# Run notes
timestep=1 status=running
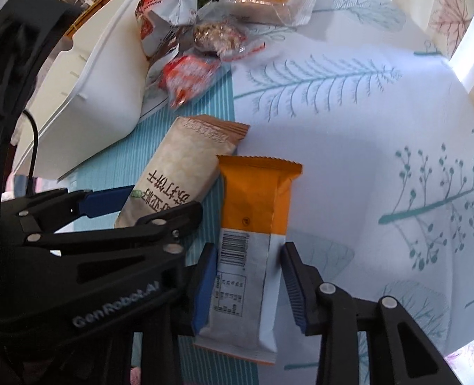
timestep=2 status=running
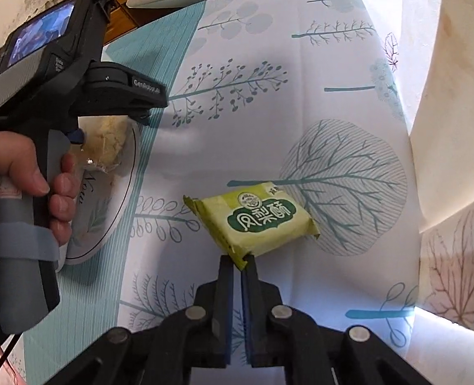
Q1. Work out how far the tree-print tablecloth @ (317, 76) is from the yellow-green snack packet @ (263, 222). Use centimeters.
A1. Around 15.1 cm.

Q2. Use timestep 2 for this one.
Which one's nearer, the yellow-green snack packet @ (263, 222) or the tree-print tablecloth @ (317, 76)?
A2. The yellow-green snack packet.

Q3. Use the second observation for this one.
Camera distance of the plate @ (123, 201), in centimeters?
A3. Around 23.4 cm.

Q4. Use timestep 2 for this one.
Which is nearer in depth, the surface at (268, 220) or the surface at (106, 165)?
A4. The surface at (268, 220).

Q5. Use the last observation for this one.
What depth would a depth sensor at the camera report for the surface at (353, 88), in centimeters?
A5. Around 18.6 cm.

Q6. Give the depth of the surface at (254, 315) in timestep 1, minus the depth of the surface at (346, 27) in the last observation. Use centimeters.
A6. -10.6 cm.

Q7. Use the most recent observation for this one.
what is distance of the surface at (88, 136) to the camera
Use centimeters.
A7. Around 24.7 cm.

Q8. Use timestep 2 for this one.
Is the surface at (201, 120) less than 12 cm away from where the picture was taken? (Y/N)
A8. N.

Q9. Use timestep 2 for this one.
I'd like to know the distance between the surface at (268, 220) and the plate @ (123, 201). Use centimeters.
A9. Around 16.7 cm.

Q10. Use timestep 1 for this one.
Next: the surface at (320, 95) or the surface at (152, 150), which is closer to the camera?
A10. The surface at (320, 95).

